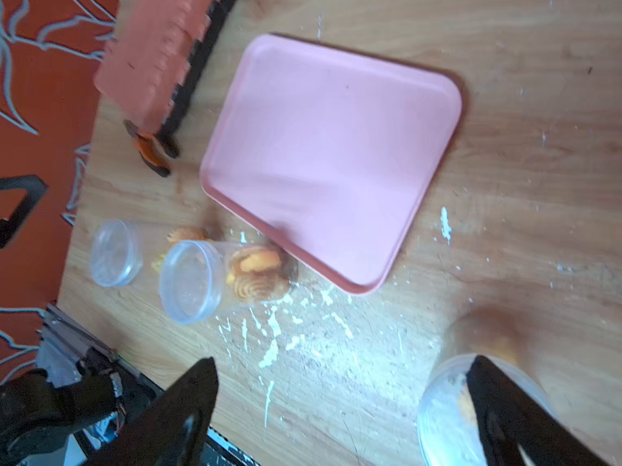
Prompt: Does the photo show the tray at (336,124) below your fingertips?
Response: no

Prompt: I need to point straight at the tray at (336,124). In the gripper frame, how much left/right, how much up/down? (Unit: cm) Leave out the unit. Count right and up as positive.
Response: -1.0, 3.5

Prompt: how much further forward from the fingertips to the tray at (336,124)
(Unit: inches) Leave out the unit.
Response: 10.5

